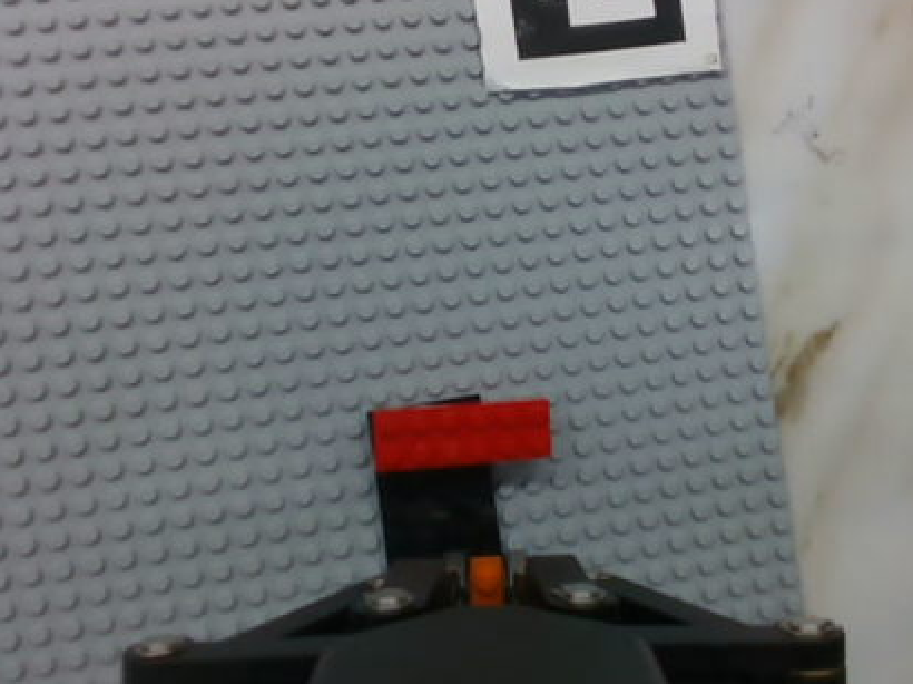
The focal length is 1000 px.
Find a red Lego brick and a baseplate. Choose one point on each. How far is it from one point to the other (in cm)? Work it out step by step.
Red Lego brick: pixel (459, 435), depth ~ 27.1 cm
Baseplate: pixel (188, 226), depth ~ 27.3 cm
Offset in the image plane ~ 9.3 cm
Depth offset = 27.3 - 27.1 = 0.2 cm
Straight-line distance = sqrt(offset in the image plane**2 + depth offset**2) = sqrt(9.3**2 + 0.2**2) = 9.3 cm
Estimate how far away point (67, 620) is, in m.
0.27
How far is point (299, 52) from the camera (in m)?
0.28
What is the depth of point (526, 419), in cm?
27.4
